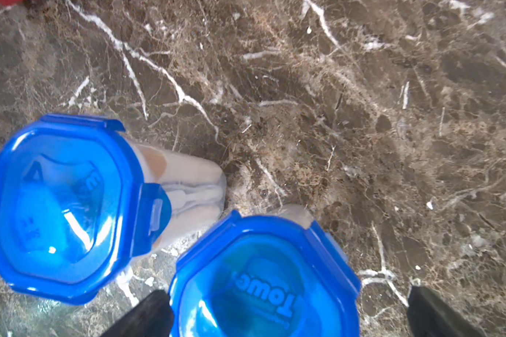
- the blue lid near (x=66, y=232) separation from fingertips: 11.4cm.
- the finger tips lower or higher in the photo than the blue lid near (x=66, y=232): Lower.
